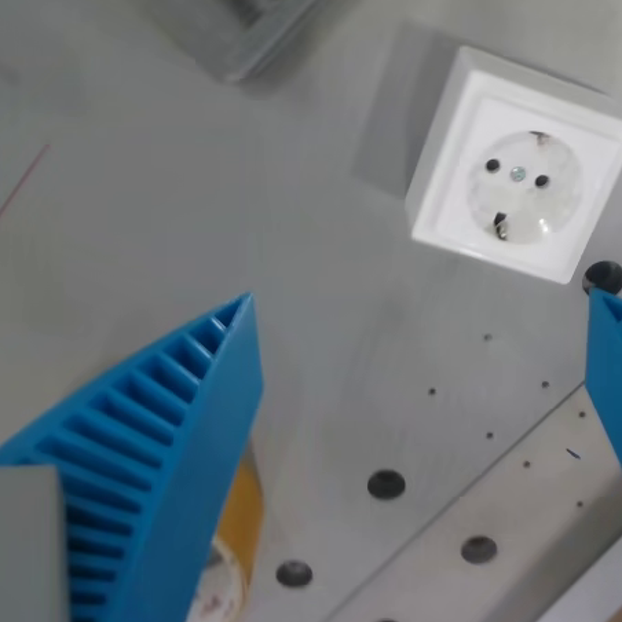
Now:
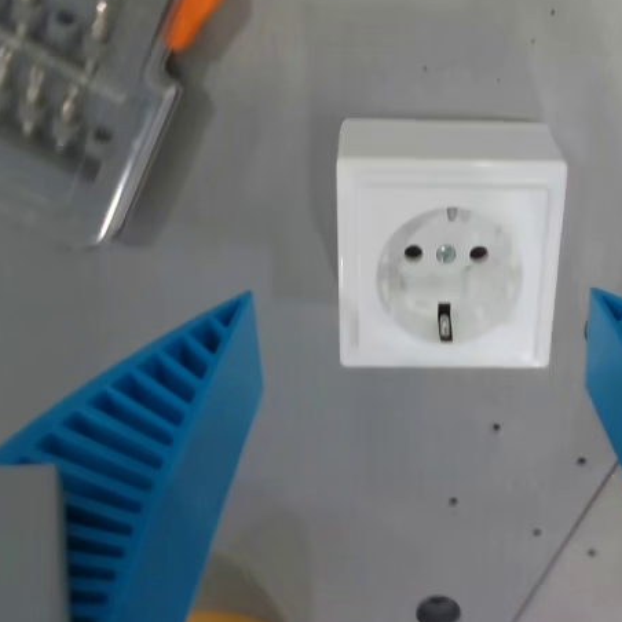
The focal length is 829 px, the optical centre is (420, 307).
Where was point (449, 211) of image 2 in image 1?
[540, 138]
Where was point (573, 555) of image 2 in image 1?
[511, 462]
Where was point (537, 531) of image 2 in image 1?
[490, 435]
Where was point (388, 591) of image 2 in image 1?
[353, 454]
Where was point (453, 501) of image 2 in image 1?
[432, 391]
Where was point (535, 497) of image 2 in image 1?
[499, 405]
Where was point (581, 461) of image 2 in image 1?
[544, 384]
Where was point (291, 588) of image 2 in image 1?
[273, 431]
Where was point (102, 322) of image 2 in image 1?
[200, 153]
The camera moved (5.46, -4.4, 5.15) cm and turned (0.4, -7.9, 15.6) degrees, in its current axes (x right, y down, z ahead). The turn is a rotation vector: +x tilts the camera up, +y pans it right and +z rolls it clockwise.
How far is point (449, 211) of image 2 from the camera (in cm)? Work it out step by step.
Match in image 1: (540, 138)
Lens distortion: small
With the camera's turn undone = (540, 138) rotated by (-0.4, 7.9, -15.6) degrees = (607, 97)
Parallax in x = 607 - 449 = 158 px
Pixels from centre = 607 - 420 = 187 px
Depth = (focal length × move right - pixels from centre × move ahead) / parallax = (829 × 5.46 - 187 × 5.15) / 158 = (4526.34 - 963.05) / 158 = 3563.29 / 158 = 22.6 cm
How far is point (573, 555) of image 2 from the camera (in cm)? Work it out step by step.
Match in image 1: (511, 462)
Lens distortion: small
With the camera's turn undone = (511, 462) rotated by (-0.4, 7.9, -15.6) degrees = (669, 426)
Parallax in y = 426 - 555 = -129 px
Pixels from centre = 426 - 307 = 119 px
Depth = (focal length × move down - pixels from centre × move ahead) / parallax = (829 × (-4.4) - 119 × 5.15) / (-129) = (-3647.6 - 612.85) / (-129) = -4260.45 / (-129) = 33.0 cm
